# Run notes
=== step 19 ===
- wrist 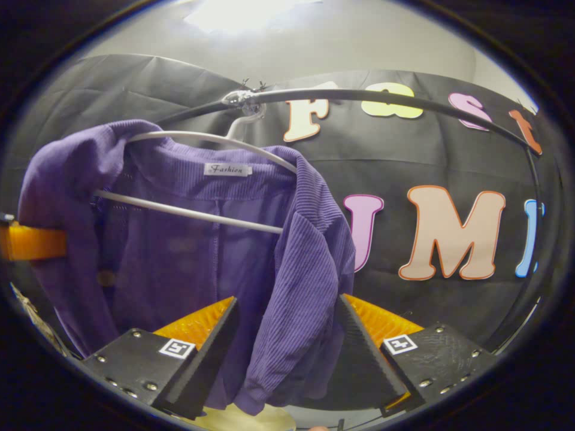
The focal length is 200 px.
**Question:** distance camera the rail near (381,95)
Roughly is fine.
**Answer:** 16 centimetres

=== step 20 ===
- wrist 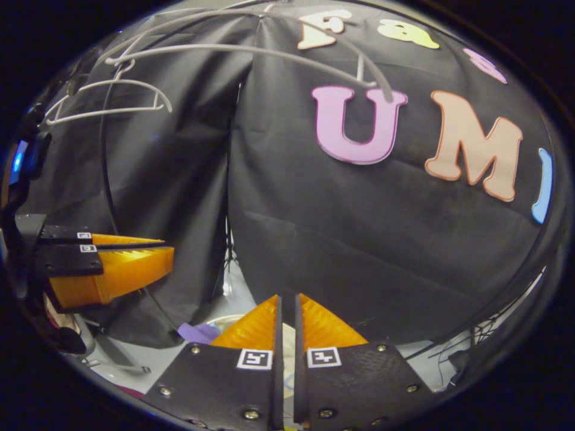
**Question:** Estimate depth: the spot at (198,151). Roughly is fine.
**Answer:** 57 centimetres

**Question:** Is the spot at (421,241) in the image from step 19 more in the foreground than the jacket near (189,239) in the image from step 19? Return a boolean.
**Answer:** false

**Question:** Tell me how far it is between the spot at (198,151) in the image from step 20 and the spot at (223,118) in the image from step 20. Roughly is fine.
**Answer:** 18 centimetres

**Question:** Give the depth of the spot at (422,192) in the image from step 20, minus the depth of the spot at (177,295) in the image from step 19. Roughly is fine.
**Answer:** 27 centimetres

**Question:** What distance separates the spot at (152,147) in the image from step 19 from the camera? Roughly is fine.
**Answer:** 15 centimetres

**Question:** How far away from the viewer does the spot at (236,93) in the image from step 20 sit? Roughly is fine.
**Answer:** 58 centimetres

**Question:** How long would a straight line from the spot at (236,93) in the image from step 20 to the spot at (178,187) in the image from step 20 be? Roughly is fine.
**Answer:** 47 centimetres

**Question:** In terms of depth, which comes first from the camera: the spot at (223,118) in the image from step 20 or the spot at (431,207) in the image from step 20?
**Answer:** the spot at (431,207) in the image from step 20

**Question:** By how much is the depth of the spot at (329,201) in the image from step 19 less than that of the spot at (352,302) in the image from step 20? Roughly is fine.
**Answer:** 39 centimetres

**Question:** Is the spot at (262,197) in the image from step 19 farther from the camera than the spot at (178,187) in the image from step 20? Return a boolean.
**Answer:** false

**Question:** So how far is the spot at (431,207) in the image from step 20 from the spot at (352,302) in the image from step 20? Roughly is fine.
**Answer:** 46 centimetres

